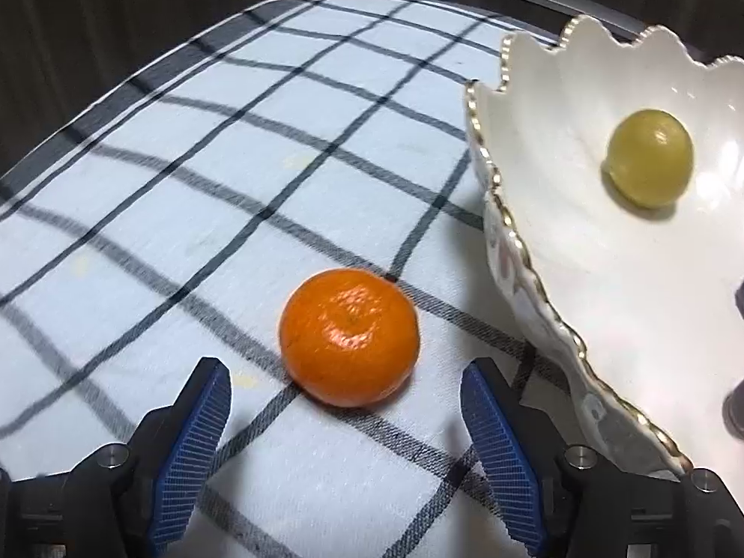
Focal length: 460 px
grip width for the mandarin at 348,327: 42 millimetres
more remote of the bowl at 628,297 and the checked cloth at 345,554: the bowl
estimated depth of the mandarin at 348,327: 133 millimetres
